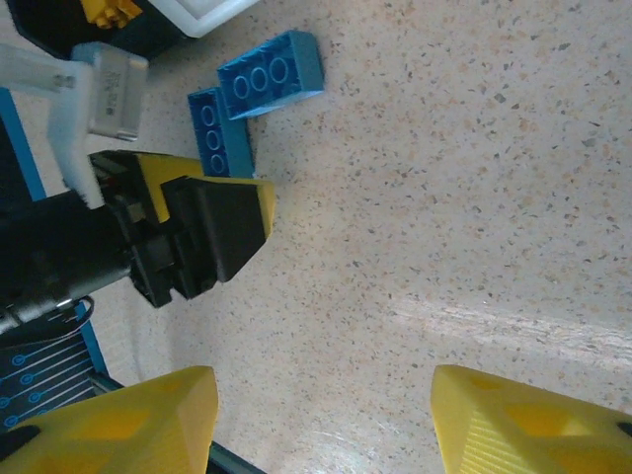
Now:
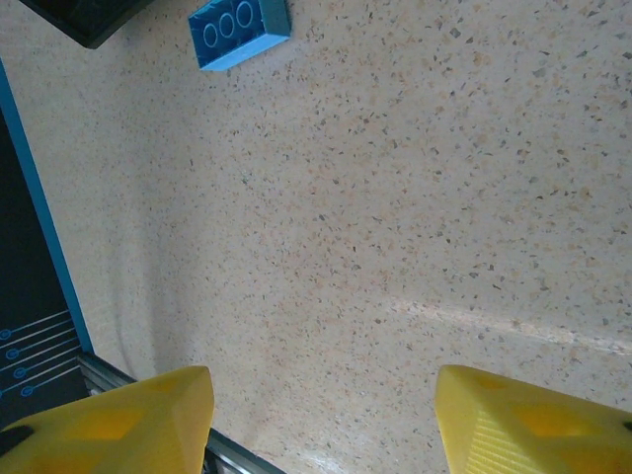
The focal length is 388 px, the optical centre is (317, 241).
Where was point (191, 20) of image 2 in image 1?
[220, 71]
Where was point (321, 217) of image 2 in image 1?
[355, 264]
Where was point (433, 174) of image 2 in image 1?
[474, 231]
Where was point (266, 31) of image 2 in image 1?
[302, 89]
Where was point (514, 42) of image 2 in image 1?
[563, 112]
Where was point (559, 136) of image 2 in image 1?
[609, 204]
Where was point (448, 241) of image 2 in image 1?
[490, 295]
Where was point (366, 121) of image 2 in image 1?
[404, 176]
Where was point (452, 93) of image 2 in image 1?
[496, 155]
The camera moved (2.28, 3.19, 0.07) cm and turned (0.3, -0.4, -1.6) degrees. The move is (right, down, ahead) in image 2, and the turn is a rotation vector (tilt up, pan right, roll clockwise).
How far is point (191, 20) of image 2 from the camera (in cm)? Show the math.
Match in image 1: (220, 71)
Lens distortion: small
Without the rotation = (220, 71) rotated by (-0.3, 0.4, 1.6) degrees = (228, 71)
Shift in y = 71 − 20 = 51 px
Pixels from centre = 71 − 241 = -170 px
Depth = (focal length × move down − pixels from centre × move ahead) ÷ shift = (388 × 3.19 − (-170) × 0.07) ÷ 51 = (1237.72 − (-11.9)) ÷ 51 = 1249.62 ÷ 51 = 24.5 cm
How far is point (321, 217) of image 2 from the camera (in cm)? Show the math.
Match in image 1: (355, 264)
Lens distortion: small
Without the rotation = (355, 264) rotated by (-0.3, 0.4, 1.6) degrees = (357, 267)
Shift in y = 267 − 217 = 50 px
Pixels from centre = 267 − 241 = 26 px
Depth = (focal length × move down − pixels from centre × move ahead) ÷ shift = (388 × 3.19 − 26 × 0.07) ÷ 50 = (1237.72 − 1.82) ÷ 50 = 1235.9 ÷ 50 = 24.7 cm
